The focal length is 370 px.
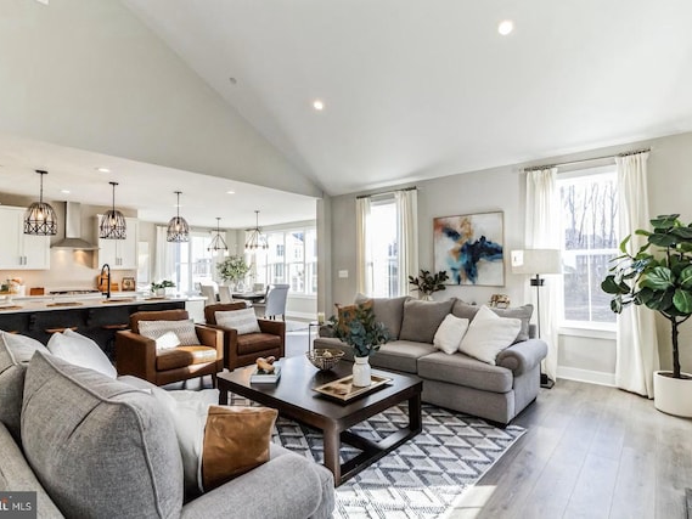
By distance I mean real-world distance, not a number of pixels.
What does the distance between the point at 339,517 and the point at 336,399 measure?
0.67 meters

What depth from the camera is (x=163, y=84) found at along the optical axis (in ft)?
14.3

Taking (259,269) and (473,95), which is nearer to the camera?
(473,95)

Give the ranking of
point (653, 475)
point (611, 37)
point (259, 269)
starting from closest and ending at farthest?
point (653, 475) → point (611, 37) → point (259, 269)

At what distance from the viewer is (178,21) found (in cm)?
401

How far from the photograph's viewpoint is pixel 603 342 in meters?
4.27

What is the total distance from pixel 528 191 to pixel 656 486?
3301mm

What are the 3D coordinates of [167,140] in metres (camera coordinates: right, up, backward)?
(-2.12, 1.41, -4.39)

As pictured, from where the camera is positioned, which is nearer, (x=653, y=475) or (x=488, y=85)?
(x=653, y=475)

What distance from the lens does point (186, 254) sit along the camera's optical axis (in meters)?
10.2

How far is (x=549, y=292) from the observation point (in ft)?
14.8

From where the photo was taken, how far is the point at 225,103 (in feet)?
16.4

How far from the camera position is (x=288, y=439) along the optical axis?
2868 mm

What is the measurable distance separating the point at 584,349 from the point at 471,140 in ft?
9.26

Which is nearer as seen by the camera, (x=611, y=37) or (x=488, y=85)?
(x=611, y=37)

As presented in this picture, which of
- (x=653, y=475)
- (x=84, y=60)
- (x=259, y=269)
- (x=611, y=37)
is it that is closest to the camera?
(x=653, y=475)

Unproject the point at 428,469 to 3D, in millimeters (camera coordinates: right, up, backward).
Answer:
(545, -1391, -2473)

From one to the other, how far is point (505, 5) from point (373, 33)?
1155 millimetres

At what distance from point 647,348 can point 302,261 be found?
291 inches

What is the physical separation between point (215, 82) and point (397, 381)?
166 inches

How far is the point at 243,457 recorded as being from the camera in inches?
50.0

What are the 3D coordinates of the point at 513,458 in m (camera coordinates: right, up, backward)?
(1.16, -1.39, -2.61)

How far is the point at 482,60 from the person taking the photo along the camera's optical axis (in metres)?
3.56
